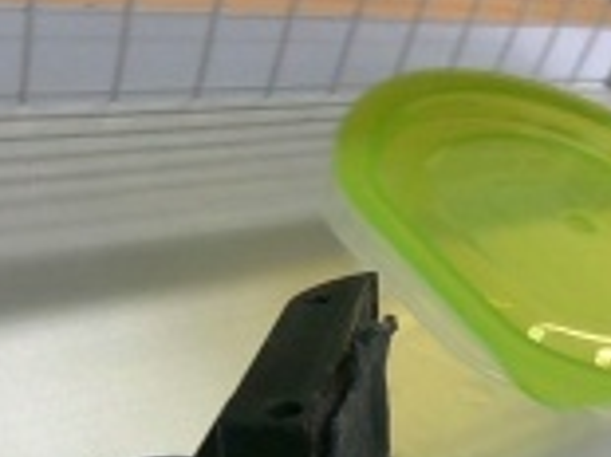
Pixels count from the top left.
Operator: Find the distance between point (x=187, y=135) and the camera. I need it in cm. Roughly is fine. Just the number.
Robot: 26
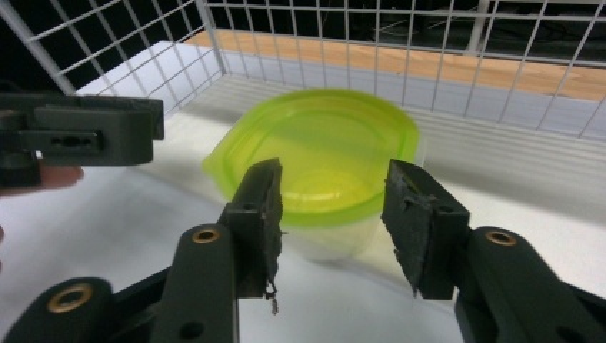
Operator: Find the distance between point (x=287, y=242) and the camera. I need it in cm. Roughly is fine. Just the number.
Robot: 21
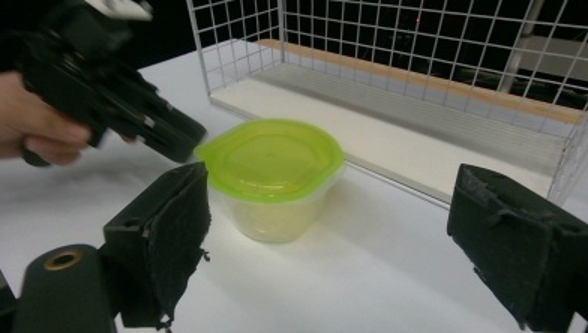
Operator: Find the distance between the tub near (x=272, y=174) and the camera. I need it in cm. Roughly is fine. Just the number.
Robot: 24
